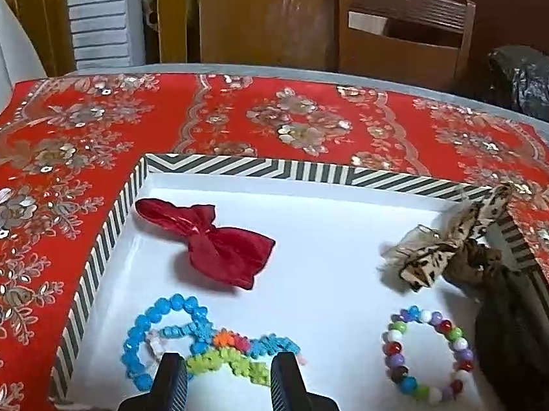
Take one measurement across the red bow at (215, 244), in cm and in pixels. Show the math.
Real span ≈ 10.2 cm
Opposite edges: (139, 200), (261, 270)
Apparent span = sqrt((261 - 139)^2 + (270 - 200)^2) = 141 px
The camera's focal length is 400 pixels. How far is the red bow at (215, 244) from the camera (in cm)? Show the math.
Depth = focal length * real span / apparent span = 400 * 10.2 / 141 = 28.9 cm
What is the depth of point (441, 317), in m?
0.249
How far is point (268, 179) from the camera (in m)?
0.336
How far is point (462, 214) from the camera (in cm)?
30.8
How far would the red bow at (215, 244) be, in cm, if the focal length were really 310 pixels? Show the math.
Depth = focal length * real span / apparent span = 310 * 10.2 / 141 = 22.4 cm
